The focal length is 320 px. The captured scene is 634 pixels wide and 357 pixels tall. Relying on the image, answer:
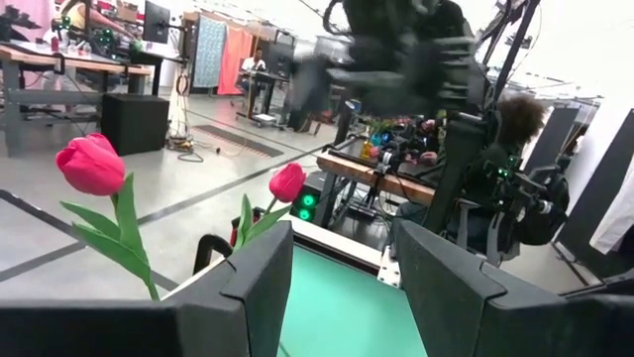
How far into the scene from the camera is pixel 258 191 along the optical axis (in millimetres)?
3314

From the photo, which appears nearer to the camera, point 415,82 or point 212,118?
point 415,82

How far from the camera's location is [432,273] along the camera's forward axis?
7.9 centimetres

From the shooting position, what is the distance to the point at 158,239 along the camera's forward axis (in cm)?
215.6

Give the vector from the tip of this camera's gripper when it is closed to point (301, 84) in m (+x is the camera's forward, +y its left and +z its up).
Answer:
(0.169, 0.025, 0.103)

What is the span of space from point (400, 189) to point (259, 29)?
4.791 m

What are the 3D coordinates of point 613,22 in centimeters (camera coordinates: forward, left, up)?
(386.4, -357.5, 192.7)

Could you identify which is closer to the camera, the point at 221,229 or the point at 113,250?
the point at 113,250

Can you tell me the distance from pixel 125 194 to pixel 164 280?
1768mm

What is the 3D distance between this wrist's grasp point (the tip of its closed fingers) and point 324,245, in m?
0.747

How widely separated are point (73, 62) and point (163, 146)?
1247mm

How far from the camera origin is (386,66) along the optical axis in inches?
10.97

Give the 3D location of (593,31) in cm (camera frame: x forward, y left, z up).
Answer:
(400.8, -346.8, 189.1)

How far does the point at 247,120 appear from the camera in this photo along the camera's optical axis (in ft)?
19.827

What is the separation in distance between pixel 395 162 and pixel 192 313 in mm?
1822

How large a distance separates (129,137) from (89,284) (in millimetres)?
2093

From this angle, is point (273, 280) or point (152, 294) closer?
point (273, 280)

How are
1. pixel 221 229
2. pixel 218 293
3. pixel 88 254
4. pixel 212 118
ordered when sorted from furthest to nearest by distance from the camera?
pixel 212 118
pixel 221 229
pixel 88 254
pixel 218 293

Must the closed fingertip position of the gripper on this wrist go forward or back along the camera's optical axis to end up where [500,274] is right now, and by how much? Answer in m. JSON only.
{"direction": "back", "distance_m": 0.041}

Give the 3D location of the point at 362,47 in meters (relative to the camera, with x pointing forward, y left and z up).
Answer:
(0.286, -0.038, 0.120)

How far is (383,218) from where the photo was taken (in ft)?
9.215

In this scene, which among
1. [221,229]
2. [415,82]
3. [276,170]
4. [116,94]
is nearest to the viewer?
[415,82]

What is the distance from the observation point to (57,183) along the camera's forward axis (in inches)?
97.12

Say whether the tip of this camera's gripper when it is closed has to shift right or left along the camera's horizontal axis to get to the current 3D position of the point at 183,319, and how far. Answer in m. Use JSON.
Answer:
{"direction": "left", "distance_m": 0.025}

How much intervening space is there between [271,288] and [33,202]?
2859 millimetres

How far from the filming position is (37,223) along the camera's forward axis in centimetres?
197.1

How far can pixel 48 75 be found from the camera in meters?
2.937
